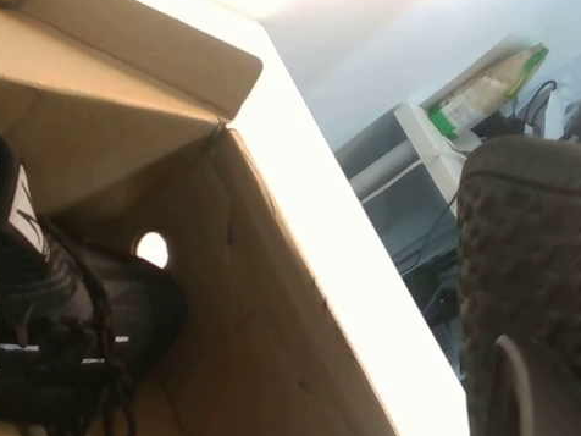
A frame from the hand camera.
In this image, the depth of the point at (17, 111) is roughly 12.1 inches.
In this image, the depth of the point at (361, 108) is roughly 53.8 inches.
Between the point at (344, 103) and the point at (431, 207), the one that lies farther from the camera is the point at (431, 207).
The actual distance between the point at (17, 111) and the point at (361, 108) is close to 43.2 inches.
